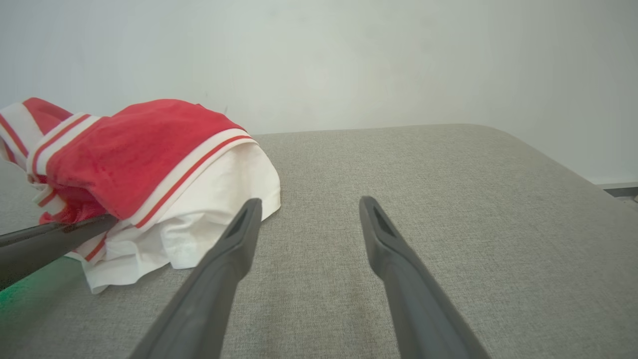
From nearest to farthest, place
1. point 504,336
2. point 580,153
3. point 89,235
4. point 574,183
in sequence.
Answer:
1. point 504,336
2. point 89,235
3. point 574,183
4. point 580,153

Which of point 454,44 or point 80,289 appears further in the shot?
point 454,44

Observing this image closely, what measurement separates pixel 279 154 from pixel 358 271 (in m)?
0.19

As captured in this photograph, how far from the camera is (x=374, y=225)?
87 millimetres

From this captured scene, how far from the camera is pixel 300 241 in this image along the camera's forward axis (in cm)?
20.0

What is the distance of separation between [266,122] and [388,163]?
1.131 ft

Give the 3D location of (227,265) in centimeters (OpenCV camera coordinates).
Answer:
(-2.9, 2.7, 7.7)

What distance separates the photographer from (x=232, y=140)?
214mm

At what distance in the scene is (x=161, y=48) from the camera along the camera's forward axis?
46.3 cm

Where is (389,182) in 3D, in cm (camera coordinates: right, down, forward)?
(7.7, 0.3, 26.2)

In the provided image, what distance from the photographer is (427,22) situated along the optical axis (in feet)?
1.50

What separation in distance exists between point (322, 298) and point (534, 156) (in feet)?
1.15

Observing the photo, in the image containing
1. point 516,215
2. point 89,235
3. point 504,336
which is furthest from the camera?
point 516,215

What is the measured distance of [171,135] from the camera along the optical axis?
0.622 feet

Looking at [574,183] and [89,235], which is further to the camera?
[574,183]

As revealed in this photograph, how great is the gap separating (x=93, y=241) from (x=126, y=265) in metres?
0.03

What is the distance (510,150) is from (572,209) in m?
0.13

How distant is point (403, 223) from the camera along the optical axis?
213 mm

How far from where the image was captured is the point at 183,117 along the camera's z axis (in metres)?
0.20

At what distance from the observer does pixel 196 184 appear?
191mm

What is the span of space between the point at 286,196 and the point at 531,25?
601 millimetres

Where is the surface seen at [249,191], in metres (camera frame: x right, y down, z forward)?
(-0.061, 0.010, 0.220)

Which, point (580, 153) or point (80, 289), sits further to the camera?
point (580, 153)
